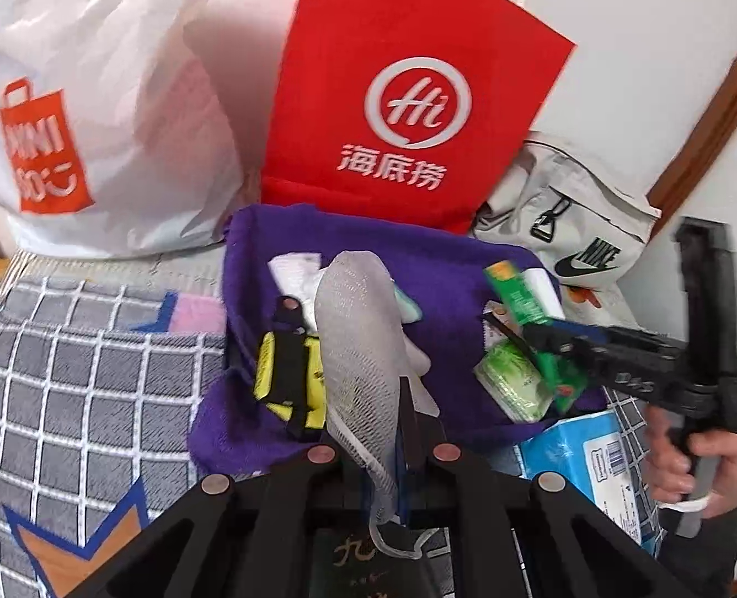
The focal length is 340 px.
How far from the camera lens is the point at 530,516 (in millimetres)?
59

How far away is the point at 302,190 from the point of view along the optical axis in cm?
30.4

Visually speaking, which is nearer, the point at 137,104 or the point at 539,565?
the point at 539,565

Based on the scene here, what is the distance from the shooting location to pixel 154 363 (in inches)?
8.14

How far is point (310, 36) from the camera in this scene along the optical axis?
18.8 cm

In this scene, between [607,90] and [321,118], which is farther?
[607,90]

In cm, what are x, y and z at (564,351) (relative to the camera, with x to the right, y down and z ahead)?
(13.1, 3.6, 19.9)

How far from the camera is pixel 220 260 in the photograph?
0.282 m

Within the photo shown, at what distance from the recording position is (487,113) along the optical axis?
0.819 feet

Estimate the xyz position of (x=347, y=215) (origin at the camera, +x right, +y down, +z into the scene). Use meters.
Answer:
(-0.020, -0.077, 0.309)

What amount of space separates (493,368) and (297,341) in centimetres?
16.2

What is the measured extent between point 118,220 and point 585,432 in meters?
0.392

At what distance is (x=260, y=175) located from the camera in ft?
1.005

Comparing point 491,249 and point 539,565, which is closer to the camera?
point 539,565

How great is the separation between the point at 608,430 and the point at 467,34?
1.128 feet

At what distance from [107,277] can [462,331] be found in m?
0.327

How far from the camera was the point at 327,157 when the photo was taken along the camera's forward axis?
27.7 centimetres
